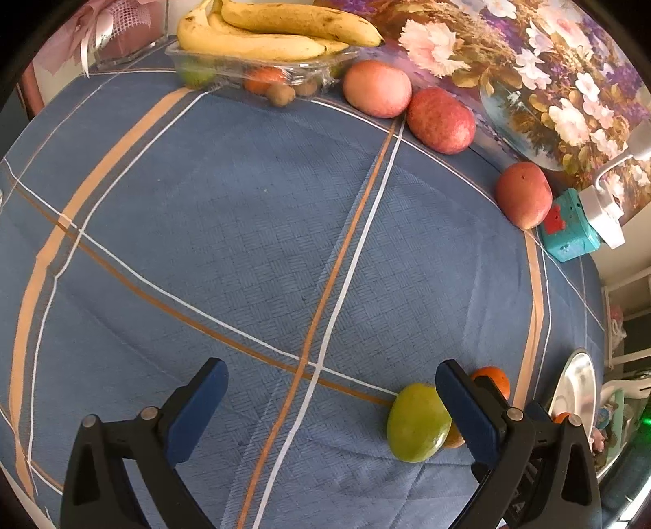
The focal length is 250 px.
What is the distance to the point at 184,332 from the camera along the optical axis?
12.4 centimetres

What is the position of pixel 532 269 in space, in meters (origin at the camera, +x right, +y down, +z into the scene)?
(0.232, -0.019, 0.216)

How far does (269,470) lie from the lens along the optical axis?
11.4 cm

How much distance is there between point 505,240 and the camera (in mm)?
214

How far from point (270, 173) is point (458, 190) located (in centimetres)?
17.9

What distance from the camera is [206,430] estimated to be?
0.112 m

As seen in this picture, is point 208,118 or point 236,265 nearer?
point 236,265

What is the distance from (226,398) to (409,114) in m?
0.297

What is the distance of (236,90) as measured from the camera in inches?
7.12

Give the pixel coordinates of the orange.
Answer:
[494,379]

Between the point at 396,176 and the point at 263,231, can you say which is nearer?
the point at 263,231

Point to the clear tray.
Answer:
(256,66)

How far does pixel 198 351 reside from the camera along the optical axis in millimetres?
124

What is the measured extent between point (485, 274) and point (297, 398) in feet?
0.601

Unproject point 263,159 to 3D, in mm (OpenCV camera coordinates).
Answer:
(-50, -95, 167)

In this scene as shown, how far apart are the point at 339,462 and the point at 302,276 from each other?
119 mm

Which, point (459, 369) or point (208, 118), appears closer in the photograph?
point (459, 369)

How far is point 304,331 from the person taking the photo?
14.3 centimetres

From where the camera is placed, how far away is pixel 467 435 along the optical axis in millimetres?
70
